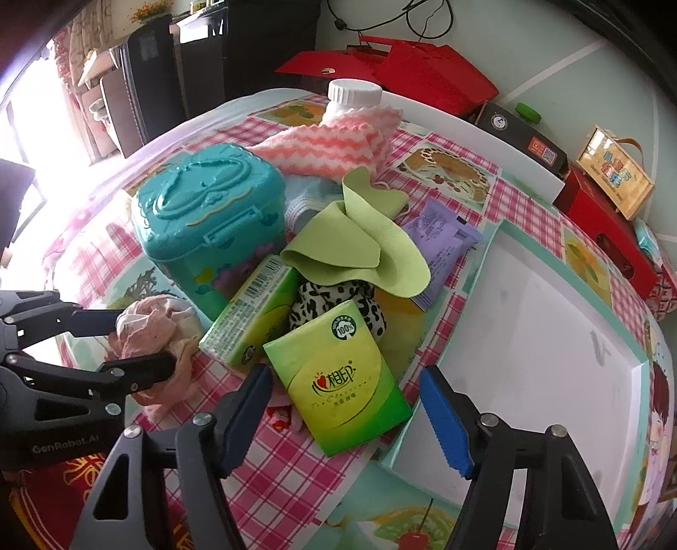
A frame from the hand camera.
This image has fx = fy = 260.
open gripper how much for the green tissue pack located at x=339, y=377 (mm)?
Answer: about 46 mm
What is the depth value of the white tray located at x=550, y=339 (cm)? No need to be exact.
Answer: about 17 cm
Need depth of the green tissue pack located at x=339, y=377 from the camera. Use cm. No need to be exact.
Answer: about 11 cm
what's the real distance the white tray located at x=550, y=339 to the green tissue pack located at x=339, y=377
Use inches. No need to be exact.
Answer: about 8 in
